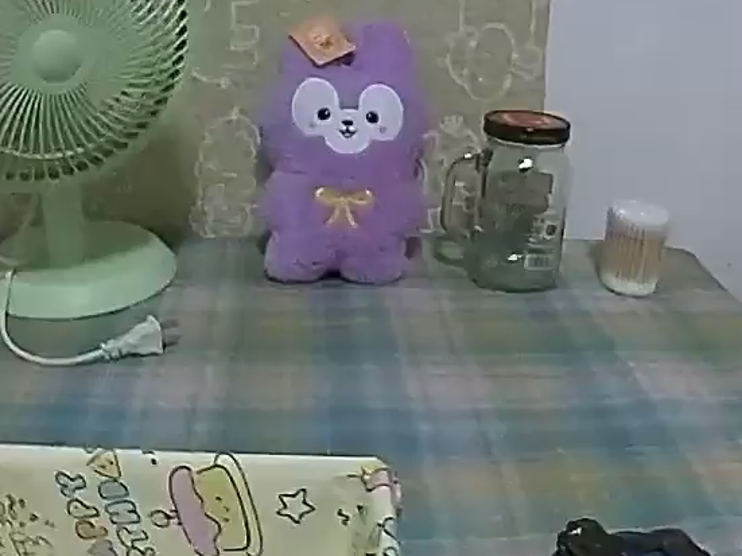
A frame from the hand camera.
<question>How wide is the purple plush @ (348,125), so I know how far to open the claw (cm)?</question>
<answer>13.0</answer>
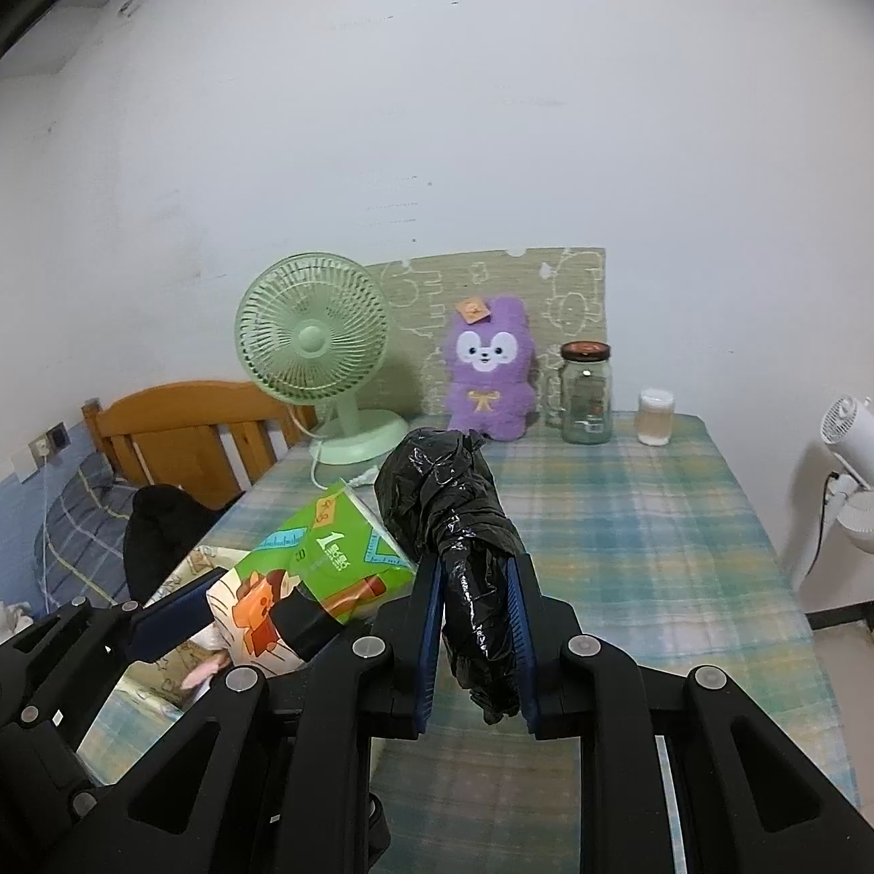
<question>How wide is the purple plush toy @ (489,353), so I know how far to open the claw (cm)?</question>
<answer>11.7</answer>
